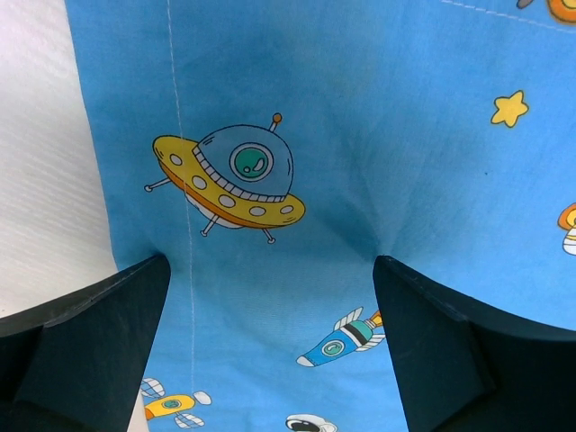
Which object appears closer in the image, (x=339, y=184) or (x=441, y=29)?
(x=441, y=29)

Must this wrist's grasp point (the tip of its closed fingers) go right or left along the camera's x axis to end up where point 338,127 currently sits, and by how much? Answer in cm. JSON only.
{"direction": "right", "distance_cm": 2.3}

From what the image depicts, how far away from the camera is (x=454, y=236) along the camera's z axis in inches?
5.70

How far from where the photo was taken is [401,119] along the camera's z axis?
11.5 centimetres

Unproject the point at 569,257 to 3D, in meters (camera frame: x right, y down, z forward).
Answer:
(0.127, 0.016, 0.154)

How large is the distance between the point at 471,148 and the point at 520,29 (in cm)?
3.7

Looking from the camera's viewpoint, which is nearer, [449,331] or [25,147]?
[449,331]

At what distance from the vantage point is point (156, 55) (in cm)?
9.9

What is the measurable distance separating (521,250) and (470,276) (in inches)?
0.93

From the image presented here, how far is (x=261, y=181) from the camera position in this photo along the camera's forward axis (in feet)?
0.407

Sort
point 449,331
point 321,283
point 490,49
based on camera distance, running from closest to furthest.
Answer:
1. point 449,331
2. point 490,49
3. point 321,283

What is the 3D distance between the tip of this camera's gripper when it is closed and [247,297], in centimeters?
2.2

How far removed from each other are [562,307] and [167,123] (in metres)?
0.201

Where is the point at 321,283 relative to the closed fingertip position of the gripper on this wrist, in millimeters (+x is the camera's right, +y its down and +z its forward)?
(22, 10, 6)

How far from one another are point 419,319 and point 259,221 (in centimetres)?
6.5

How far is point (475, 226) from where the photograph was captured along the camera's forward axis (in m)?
0.143

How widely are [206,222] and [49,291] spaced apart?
3.12 inches

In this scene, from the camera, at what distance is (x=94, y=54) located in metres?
0.098

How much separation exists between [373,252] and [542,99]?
7.8 centimetres

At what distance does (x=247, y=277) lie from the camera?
0.495ft

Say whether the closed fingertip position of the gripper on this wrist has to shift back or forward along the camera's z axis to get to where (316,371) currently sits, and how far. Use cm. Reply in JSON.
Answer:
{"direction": "forward", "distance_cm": 4.8}

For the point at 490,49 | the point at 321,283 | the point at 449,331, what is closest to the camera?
the point at 449,331

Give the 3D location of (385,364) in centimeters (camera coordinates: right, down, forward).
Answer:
(5.7, 8.1, 19.6)

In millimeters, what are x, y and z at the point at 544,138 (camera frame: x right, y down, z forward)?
(91, -29, 121)

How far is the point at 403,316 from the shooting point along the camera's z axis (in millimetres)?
113

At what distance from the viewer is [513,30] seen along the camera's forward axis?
10.1cm
